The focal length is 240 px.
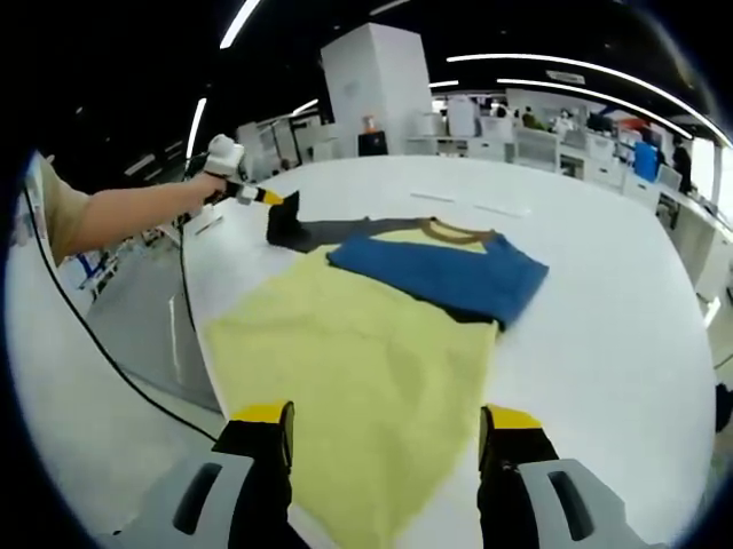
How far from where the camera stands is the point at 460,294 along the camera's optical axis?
261mm

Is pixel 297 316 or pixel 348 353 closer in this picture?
pixel 348 353

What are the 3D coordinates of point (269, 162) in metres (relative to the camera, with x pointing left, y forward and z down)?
(2.552, 4.695, -3.053)

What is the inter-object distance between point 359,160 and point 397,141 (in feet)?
5.40

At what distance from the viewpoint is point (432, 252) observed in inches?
13.58

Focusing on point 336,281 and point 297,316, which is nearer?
point 297,316

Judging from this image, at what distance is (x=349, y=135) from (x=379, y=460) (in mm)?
3562

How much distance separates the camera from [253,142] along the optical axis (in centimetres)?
427.0

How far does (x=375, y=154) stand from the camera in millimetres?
2549

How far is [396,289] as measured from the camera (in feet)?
0.97

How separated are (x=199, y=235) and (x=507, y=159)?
8.011 ft

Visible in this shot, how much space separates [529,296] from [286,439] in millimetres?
272

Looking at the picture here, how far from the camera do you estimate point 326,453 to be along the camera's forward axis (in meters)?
0.16

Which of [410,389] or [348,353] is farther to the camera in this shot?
[348,353]

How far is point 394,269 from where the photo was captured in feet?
1.07

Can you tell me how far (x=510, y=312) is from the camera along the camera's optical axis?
0.22 meters

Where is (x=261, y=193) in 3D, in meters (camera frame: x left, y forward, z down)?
(0.226, 0.404, -0.192)

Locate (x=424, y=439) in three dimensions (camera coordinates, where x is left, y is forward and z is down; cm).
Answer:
(-3.4, 15.3, 10.9)

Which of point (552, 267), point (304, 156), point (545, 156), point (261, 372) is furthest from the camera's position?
point (304, 156)

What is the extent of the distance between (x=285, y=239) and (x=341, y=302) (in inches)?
11.26

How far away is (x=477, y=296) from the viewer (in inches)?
9.91

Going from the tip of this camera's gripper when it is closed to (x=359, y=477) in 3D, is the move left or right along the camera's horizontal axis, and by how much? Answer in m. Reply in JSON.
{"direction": "left", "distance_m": 0.025}

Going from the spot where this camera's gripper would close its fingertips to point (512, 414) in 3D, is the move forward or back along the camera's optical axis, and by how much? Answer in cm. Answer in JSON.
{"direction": "back", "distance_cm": 4.3}

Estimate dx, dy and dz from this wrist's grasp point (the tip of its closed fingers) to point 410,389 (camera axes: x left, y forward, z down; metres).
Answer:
(-0.015, 0.062, 0.025)

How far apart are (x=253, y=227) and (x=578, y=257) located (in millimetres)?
806

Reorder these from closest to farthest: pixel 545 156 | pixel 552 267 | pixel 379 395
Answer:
pixel 379 395 → pixel 552 267 → pixel 545 156

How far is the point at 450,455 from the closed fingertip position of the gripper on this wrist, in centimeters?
7.4
